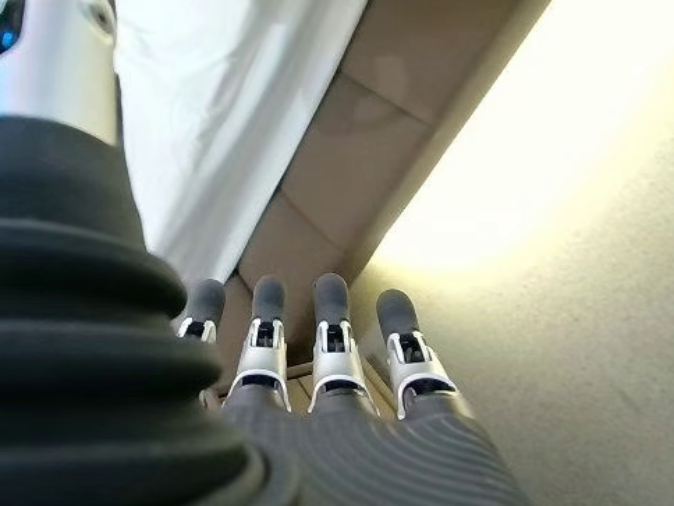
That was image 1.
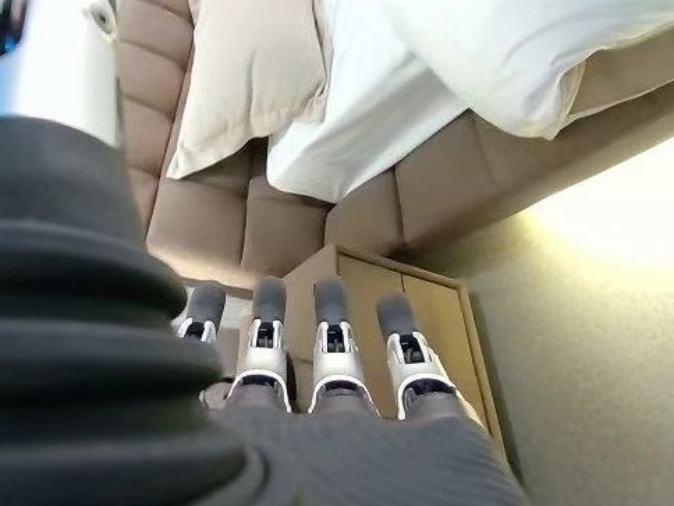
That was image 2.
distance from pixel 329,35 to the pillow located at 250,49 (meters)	0.169
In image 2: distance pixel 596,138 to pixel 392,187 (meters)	0.340
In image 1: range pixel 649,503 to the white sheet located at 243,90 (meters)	0.720
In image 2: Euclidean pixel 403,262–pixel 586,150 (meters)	0.359
